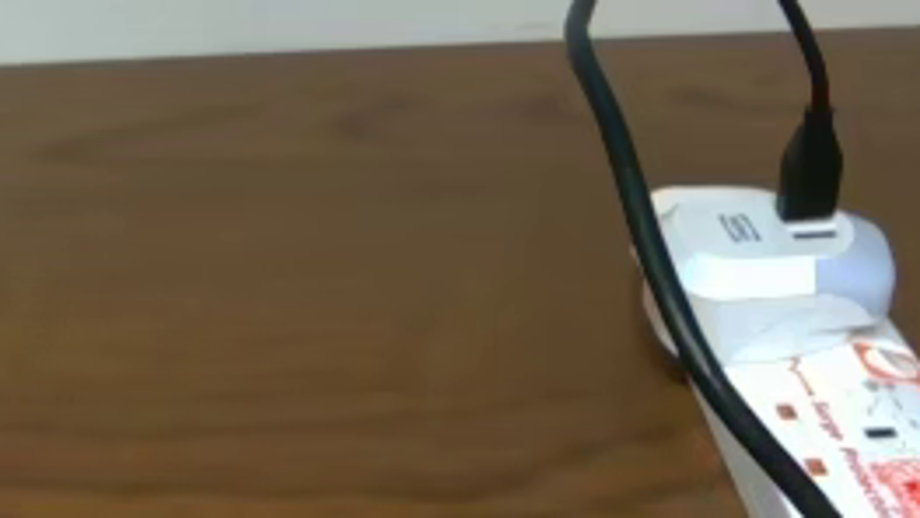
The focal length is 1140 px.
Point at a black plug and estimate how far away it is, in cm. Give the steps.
Location: (813, 152)
Opposite edges: (805, 217), (819, 106)
Apparent size = sqrt((819 - 805)^2 + (217 - 106)^2) = 112 px
Physical size ≈ 3.4 cm
Distance from the camera = focal length * physical size / apparent size = 1140 * 3.4 / 112 = 34.6 cm
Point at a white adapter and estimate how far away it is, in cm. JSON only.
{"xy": [788, 285], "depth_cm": 32.6}
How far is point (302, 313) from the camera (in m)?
0.416
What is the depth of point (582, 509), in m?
0.328
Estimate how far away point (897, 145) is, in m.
0.499
